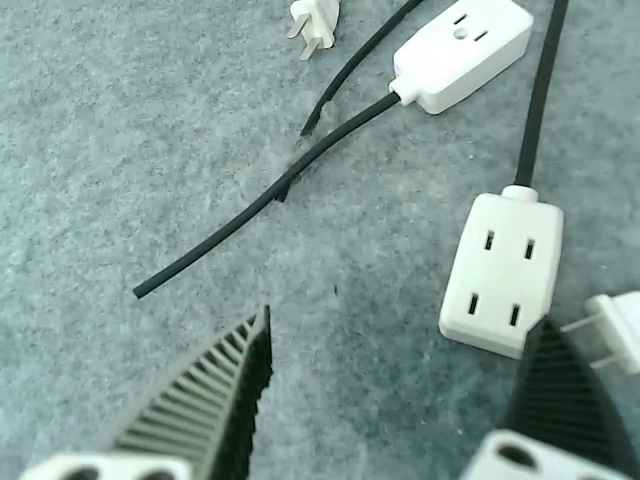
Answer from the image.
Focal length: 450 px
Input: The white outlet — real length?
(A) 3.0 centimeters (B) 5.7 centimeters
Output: B
